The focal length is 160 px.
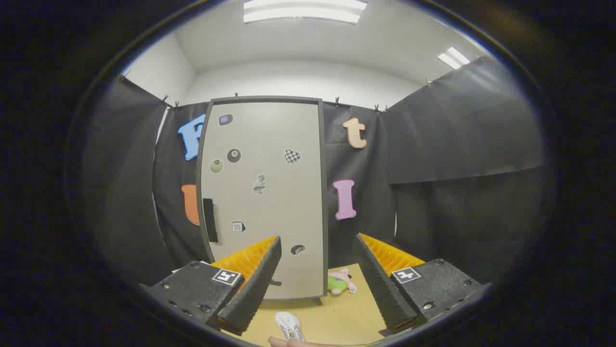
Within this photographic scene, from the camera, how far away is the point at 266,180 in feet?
1.428

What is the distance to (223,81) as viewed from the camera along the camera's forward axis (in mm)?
1138

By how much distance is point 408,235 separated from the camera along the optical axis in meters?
0.874

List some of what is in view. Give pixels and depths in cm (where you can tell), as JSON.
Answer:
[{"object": "dark handle", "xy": [210, 219], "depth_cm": 37.9}, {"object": "white shoe", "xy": [289, 327]}, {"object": "tall grey shoe cabinet", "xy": [269, 193], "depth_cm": 43.5}]

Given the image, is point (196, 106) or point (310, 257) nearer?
point (310, 257)

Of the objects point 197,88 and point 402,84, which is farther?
point 402,84

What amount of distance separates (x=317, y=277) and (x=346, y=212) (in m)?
0.714

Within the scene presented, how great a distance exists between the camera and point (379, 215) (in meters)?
1.148

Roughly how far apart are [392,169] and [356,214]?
0.469 m

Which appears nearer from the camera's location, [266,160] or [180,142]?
[266,160]

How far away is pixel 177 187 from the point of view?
83.4 cm

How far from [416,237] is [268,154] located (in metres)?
1.024

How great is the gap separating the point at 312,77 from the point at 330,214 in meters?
1.501

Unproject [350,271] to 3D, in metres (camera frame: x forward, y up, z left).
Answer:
(0.785, -0.636, -0.224)

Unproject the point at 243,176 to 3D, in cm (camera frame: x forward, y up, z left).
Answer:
(42.0, 1.1, 19.9)

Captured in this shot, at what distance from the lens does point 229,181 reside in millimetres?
410

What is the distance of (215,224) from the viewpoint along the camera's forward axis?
0.390 m

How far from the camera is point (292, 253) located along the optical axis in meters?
0.438
